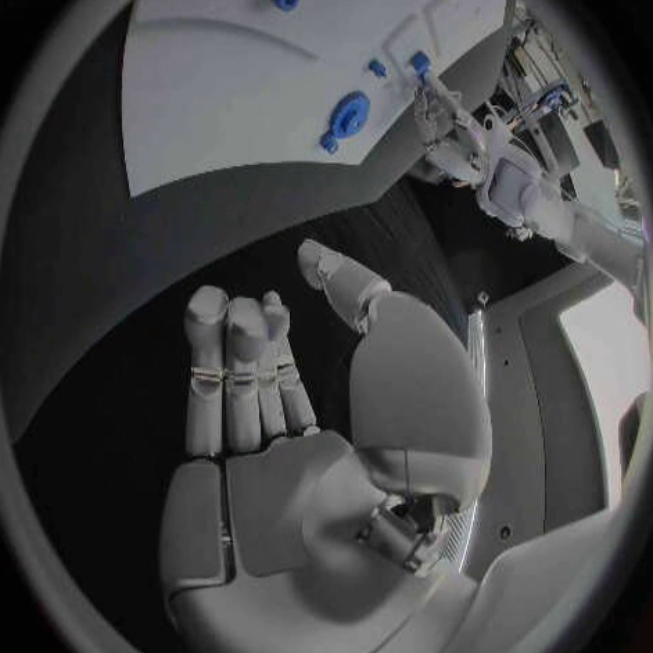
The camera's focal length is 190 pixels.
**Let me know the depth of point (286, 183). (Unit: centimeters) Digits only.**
25.4

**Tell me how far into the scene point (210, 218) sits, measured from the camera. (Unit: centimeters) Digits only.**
19.3

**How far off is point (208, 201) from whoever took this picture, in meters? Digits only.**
0.169

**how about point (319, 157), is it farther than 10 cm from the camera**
yep

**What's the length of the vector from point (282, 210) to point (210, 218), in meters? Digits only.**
0.154

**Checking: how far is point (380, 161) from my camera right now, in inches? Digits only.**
15.9

